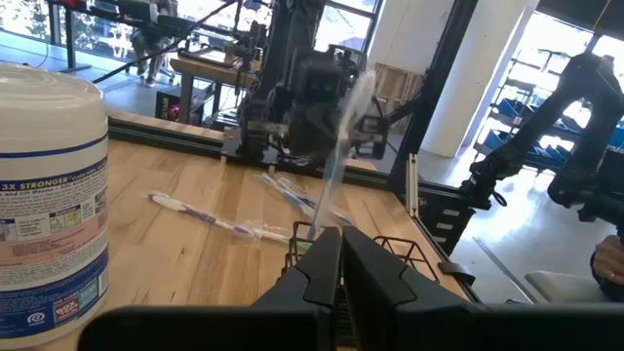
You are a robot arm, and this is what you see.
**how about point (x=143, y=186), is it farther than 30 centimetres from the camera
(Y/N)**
Y.

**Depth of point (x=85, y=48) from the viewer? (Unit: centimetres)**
Maybe 364.7 centimetres.

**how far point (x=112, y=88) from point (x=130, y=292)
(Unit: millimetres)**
Best guess: 3880 millimetres.

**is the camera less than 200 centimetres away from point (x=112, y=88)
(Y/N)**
N.

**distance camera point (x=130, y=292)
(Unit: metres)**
Point (x=130, y=292) sits about 0.336 metres away.

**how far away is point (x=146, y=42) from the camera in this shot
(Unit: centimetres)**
The depth is 353.0 centimetres.

